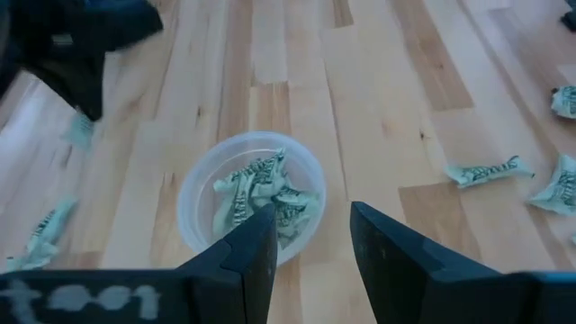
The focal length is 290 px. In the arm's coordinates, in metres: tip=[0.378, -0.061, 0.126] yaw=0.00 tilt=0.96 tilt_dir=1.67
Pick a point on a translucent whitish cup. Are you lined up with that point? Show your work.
Translucent whitish cup: pixel (250, 145)
Where the gripper would land, going straight down: (328, 290)
Offset right in the picture ≈ -0.053 m
Offset up in the picture ≈ 0.099 m
Picture right, in the arm's axes = (cos(yaw), sin(yaw)) = (cos(0.00), sin(0.00)) = (1.000, 0.000)
Picture up, in the arm's axes = (-sin(yaw), cos(yaw)) = (0.000, 1.000)
Move = offset right · picture right + offset up · picture up = -0.053 · (1.000, 0.000) + 0.099 · (0.000, 1.000) = (-0.053, 0.099) m
Target = tip + move = (0.378, -0.061) + (-0.053, 0.099) = (0.325, 0.038) m
Distance to move = √((-0.053)² + 0.099²) = 0.112 m
Lined up (within 0.02 m)? 0.112 ≥ 0.02, so no
